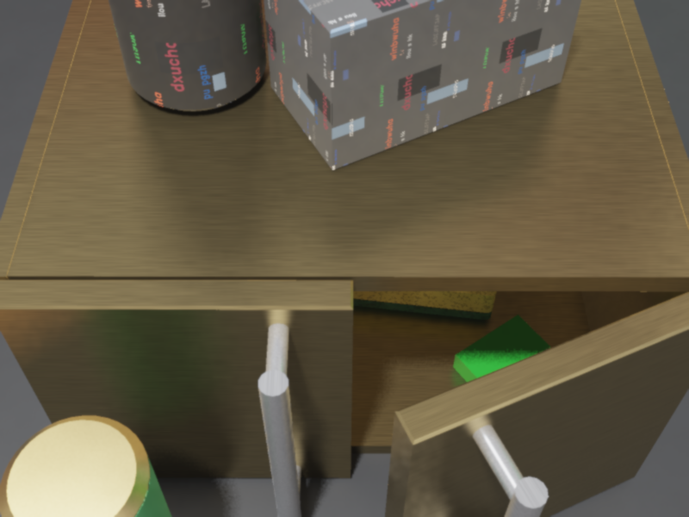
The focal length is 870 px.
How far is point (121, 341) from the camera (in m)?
0.348
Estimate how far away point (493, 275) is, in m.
0.340
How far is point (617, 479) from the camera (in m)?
0.438
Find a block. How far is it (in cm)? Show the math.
Pixel: (499, 349)
Endpoints: (463, 376), (534, 331)
Span in pixels = √((534 - 463)² + (376 - 331)²) = 84 px
Physical span ≈ 4.8 cm
Depth = focal length · physical span / span in pixels = 870 · 4.8 / 84 = 49.7 cm
